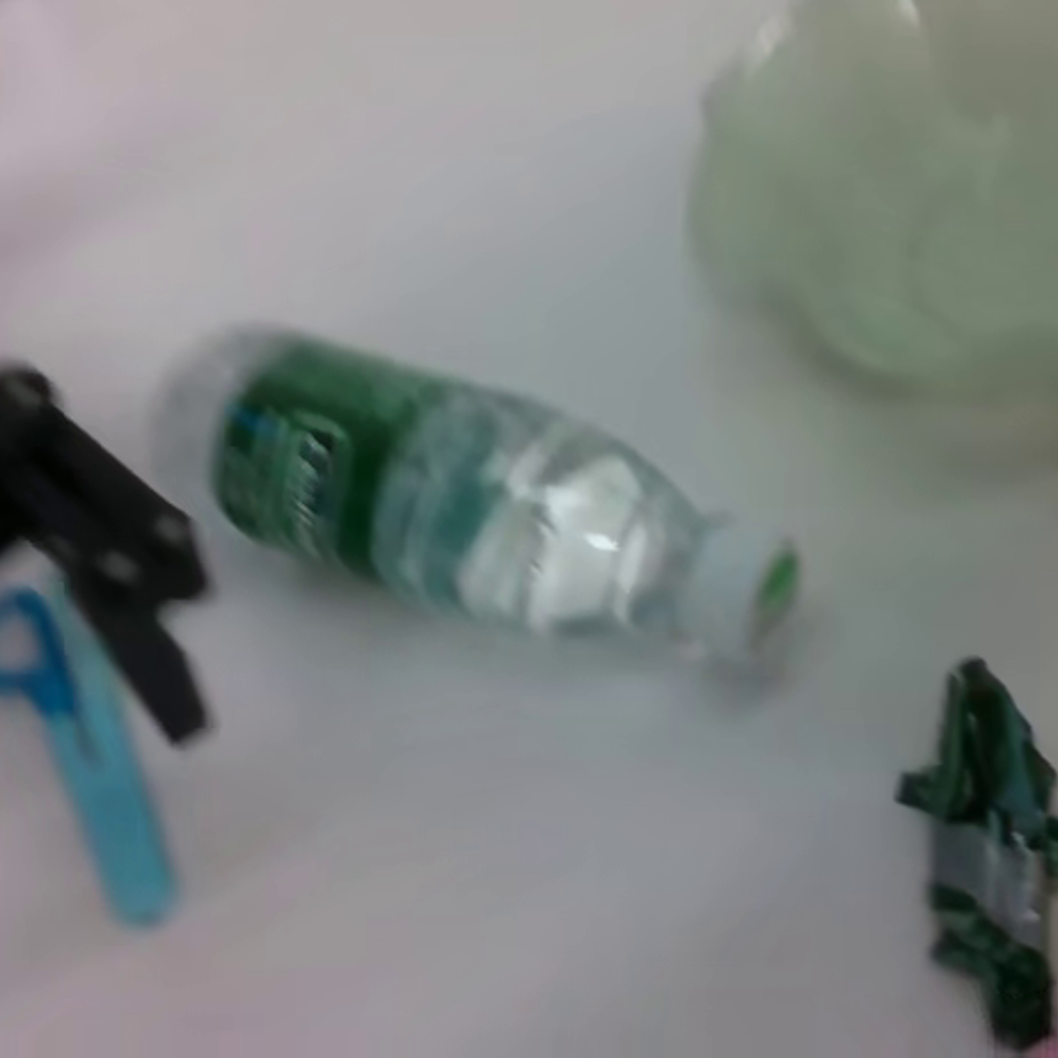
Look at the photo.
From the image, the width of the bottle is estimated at 2.2 inches.
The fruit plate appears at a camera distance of 18.1 inches.
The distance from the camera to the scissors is 14.2 inches.
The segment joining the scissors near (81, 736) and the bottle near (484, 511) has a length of 5.0 inches.
